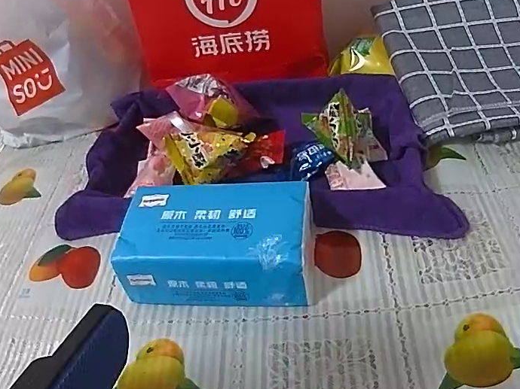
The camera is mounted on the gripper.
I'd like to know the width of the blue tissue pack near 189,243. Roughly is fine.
approximately 10 centimeters

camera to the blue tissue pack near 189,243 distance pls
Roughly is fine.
approximately 33 centimeters

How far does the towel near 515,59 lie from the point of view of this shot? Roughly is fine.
approximately 55 centimeters

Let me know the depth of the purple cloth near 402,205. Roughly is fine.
approximately 39 centimeters

